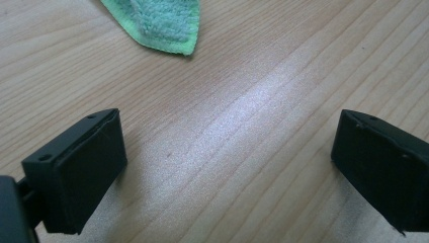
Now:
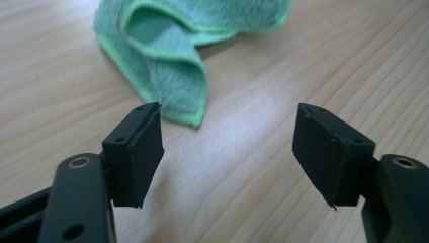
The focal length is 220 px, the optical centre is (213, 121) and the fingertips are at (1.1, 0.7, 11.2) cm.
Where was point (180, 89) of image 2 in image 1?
[166, 12]
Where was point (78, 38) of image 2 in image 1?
out of view
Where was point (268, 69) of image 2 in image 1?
out of view
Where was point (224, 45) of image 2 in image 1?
out of view
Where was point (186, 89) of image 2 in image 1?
[174, 12]
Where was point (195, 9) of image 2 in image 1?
out of view
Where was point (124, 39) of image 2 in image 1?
out of view
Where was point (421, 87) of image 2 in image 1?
out of view
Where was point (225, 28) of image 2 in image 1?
out of view
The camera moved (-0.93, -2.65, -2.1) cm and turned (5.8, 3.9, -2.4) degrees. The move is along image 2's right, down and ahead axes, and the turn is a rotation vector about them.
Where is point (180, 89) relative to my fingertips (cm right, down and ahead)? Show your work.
In image 1: (166, 12)
Lens distortion: small
Corrected for the turn = (166, 12) rotated by (-5.8, -3.9, 2.4) degrees = (157, 35)
Disparity in y = 35 - 89 = -54 px
Pixels from centre = 35 - 121 = -86 px
Depth = (focal length × move down - pixels from centre × move ahead) / disparity = (220 × (-2.65) - (-86) × (-2.1)) / (-54) = (-583 - 180.6) / (-54) = -763.6 / (-54) = 14.1 cm
Right of the camera = (x - centre x) × depth / focal length = (180 - 213) × 14.1 / 220 = -2.1 cm
Down from the camera = (y - centre y) × depth / focal length = (89 - 121) × 14.1 / 220 = -2.1 cm
From the fingertips = (right, down, depth) - fingertips = (-2.1, -2.1, 14.1) - (1.1, 0.7, 11.2) = (-3.2, -2.8, 2.9) cm
Between the fingers? no
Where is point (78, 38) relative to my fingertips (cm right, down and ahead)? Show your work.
In image 1: out of view, so can't triangulate
Estimated depth ≈ 16.8 cm
Right of the camera = (x - centre x) × depth / focal length = (78 - 213) × 16.8 / 220 = -10.3 cm
Down from the camera = (y - centre y) × depth / focal length = (38 - 121) × 16.8 / 220 = -6.3 cm
From the fingertips = (right, down, depth) - fingertips = (-10.3, -6.3, 16.8) - (1.1, 0.7, 11.2) = (-11.4, -7.0, 5.6) cm
Between the fingers? no
